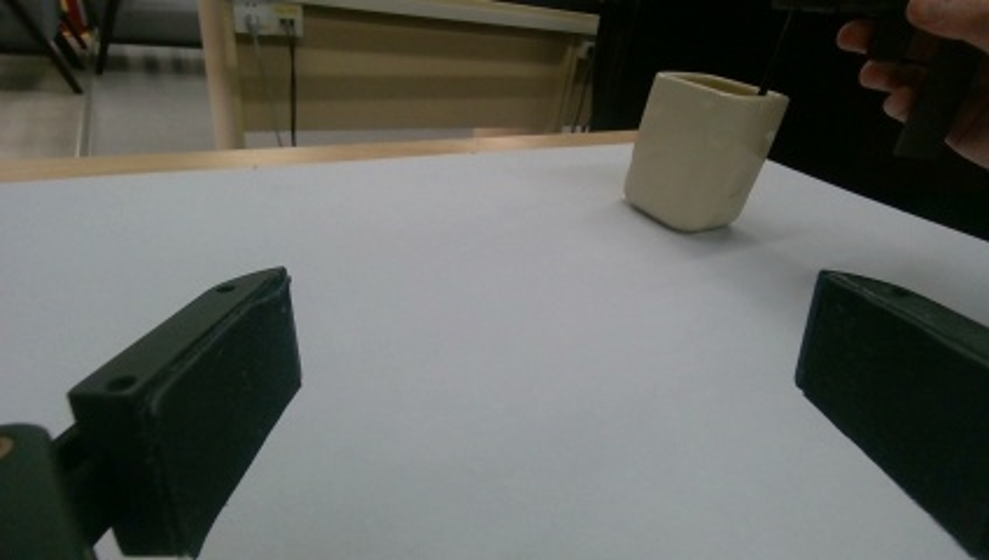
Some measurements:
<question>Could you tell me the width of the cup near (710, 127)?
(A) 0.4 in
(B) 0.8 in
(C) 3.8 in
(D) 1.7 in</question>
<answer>(C) 3.8 in</answer>
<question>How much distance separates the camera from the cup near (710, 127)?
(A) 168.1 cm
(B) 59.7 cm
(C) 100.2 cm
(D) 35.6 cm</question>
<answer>(D) 35.6 cm</answer>
